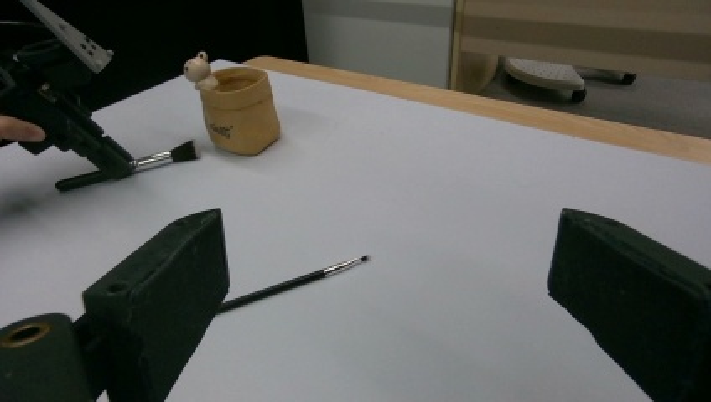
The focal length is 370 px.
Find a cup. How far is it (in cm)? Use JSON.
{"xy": [243, 126], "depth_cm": 38.5}
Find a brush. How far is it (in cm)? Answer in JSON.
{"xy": [183, 154], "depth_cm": 40.8}
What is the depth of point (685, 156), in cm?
37.5
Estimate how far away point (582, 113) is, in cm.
163.4
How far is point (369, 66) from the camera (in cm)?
166.5
